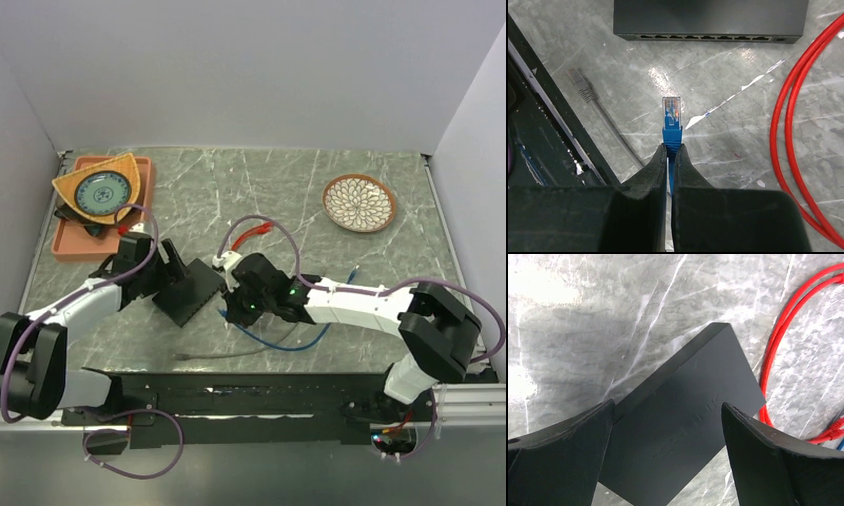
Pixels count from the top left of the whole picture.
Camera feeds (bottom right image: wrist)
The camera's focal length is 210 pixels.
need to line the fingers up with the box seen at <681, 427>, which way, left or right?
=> That's right.
